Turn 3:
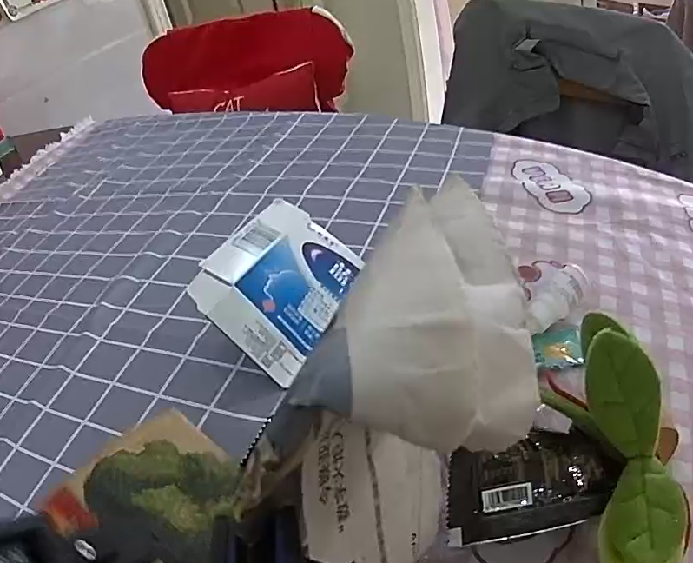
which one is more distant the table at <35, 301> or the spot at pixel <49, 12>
spot at pixel <49, 12>

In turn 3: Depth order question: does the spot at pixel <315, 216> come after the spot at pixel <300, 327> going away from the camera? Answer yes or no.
Yes.

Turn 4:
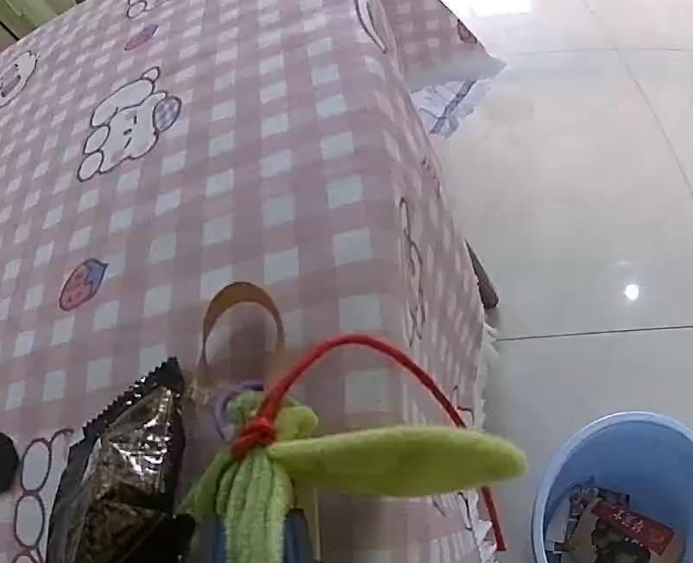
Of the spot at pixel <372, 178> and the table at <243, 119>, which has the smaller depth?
spot at pixel <372, 178>

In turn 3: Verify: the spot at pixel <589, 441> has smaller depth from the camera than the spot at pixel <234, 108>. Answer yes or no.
Yes.

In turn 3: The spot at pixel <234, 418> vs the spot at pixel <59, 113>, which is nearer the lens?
spot at pixel <234, 418>

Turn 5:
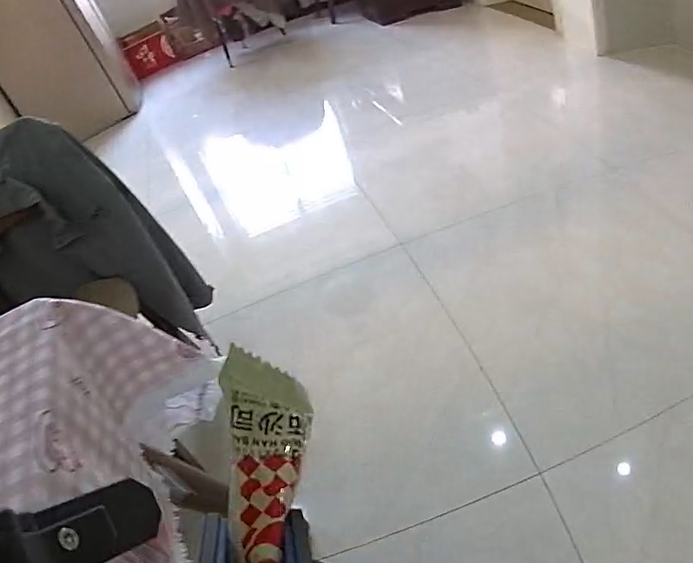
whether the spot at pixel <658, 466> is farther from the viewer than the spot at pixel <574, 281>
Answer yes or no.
No.

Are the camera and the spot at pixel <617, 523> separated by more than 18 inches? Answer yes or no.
Yes.

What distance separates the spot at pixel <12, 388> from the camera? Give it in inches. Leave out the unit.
14.7

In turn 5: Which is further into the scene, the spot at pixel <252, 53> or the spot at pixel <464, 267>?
spot at pixel <252, 53>

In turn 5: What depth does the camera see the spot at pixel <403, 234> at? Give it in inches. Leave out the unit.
61.8

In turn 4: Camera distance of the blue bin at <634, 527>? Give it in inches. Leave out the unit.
22.7

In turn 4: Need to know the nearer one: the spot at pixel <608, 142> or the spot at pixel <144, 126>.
spot at pixel <144, 126>

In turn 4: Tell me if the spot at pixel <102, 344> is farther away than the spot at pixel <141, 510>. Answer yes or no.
Yes.

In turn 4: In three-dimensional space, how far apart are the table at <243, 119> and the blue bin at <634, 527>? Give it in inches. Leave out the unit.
26.3

